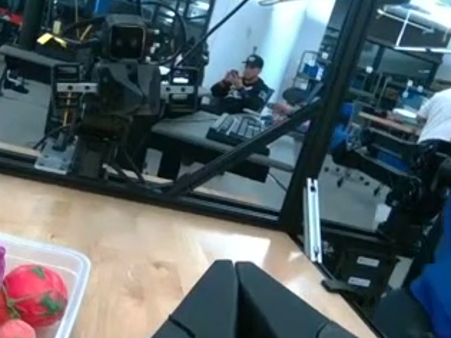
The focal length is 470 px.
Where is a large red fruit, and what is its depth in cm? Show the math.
Pixel: (35, 285)
Endpoints: (16, 309), (60, 277)
Size in pixels = sqrt((60 - 16)**2 + (309 - 277)**2) = 54 px
True size ~ 4.2 cm
Distance = focal length * true size / size in pixels = 470 * 4.2 / 54 = 36.6 cm
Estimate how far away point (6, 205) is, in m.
0.607
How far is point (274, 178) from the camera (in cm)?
107.1
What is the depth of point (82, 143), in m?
0.738
